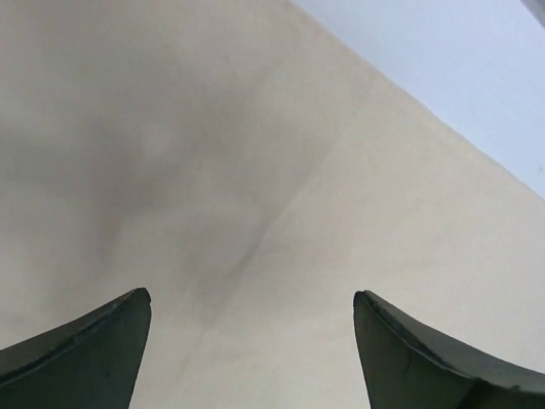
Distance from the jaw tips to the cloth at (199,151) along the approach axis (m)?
About 0.066 metres.
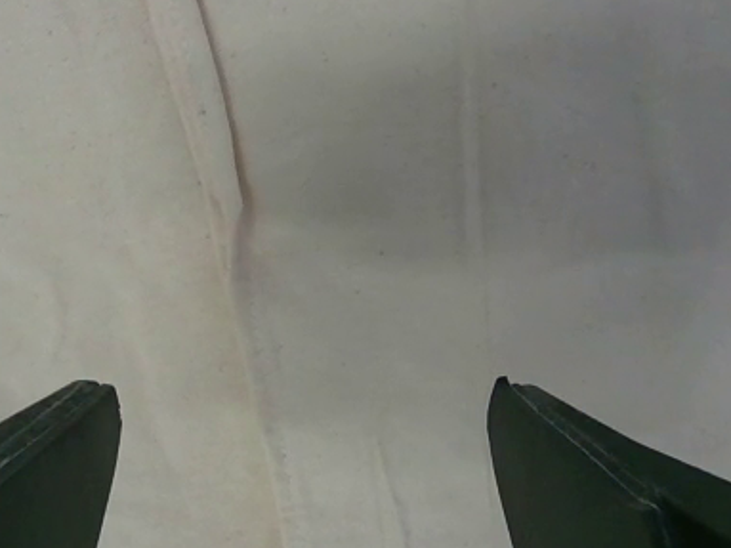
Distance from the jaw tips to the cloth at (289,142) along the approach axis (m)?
About 0.067 metres.
